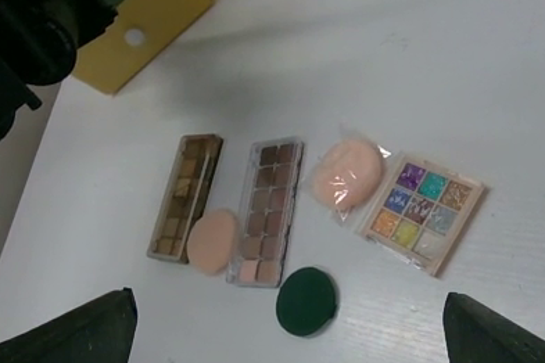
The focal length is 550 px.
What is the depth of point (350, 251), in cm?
40.8
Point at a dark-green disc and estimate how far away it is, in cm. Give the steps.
Pixel: (307, 302)
Endpoints: (307, 266), (307, 337)
Size in the image = 337 - 266 = 71 px
Actual size: about 5.4 cm
Distance from the camera = focal length * actual size / size in the image = 550 * 5.4 / 71 = 41.8 cm
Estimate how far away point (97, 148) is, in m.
0.667
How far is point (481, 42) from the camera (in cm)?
39.5
